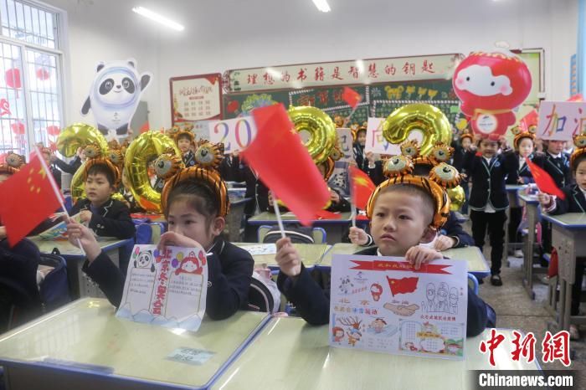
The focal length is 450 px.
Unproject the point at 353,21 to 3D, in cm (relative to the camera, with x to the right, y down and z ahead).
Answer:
(101, -288, 748)

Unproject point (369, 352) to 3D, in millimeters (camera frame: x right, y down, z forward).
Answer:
(173, 356, 1019)

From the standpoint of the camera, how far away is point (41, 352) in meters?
1.07

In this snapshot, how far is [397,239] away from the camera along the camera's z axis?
120cm

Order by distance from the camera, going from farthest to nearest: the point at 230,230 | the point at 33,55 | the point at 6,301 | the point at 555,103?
1. the point at 33,55
2. the point at 230,230
3. the point at 555,103
4. the point at 6,301

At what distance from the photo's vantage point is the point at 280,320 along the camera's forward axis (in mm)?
1239

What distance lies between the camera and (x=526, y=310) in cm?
323

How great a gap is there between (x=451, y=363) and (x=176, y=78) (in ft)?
27.0

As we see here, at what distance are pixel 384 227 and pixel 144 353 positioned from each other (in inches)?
26.8

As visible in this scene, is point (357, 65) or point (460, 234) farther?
point (357, 65)

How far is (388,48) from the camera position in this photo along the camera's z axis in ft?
24.0

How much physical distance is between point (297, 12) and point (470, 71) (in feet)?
16.9

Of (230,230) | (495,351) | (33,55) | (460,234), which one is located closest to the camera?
(495,351)

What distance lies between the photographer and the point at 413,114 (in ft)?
10.2

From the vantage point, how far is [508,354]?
1.02 meters

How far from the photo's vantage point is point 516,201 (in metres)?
4.71

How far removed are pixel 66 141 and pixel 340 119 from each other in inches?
119

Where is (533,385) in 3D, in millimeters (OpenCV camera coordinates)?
(485, 384, 910)

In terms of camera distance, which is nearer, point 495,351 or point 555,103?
point 495,351

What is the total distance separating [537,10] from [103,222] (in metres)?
6.83

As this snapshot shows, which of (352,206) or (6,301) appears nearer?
(352,206)

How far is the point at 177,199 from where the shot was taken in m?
1.41

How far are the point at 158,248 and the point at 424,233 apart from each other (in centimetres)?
74
